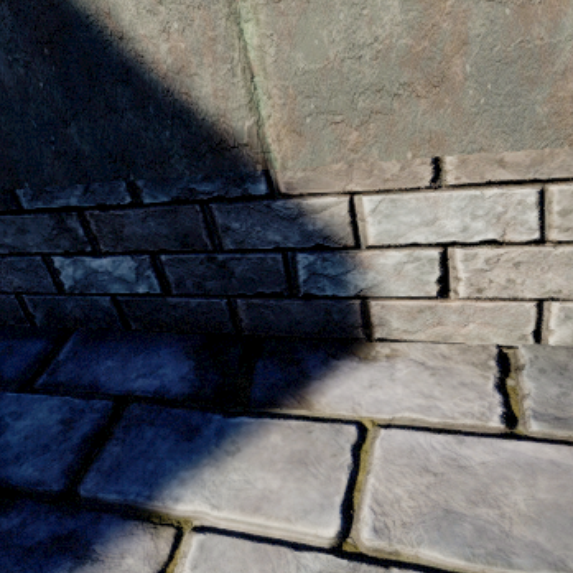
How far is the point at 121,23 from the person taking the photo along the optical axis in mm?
1028

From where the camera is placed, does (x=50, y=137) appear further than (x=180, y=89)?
Yes

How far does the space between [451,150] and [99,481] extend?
1.05 metres

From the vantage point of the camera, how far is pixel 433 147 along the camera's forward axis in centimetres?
107

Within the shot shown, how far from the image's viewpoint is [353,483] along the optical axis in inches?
46.0

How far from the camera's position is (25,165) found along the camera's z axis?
1.32 m

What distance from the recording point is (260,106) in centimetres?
109

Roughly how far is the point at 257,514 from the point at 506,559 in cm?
44

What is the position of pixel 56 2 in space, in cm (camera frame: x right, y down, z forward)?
(-50, -61, 102)

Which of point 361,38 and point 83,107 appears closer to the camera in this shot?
point 361,38

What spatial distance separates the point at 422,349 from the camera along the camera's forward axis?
1.40m

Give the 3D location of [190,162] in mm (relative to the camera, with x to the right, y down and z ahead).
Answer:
(-233, -302, 1211)

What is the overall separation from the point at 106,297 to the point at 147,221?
35 cm

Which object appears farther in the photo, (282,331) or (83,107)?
(282,331)

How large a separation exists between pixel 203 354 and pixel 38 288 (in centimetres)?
59

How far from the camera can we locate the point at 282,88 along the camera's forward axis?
41.4 inches

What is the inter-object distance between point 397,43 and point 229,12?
0.33 meters

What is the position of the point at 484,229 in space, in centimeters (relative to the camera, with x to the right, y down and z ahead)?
(42, -13, 118)

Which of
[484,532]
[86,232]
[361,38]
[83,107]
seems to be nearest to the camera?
[361,38]

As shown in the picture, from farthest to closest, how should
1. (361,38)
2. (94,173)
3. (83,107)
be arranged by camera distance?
(94,173) → (83,107) → (361,38)

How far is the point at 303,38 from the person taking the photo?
980 millimetres

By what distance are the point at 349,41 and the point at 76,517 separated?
1.15 meters

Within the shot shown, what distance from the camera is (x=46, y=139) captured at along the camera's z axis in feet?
4.11
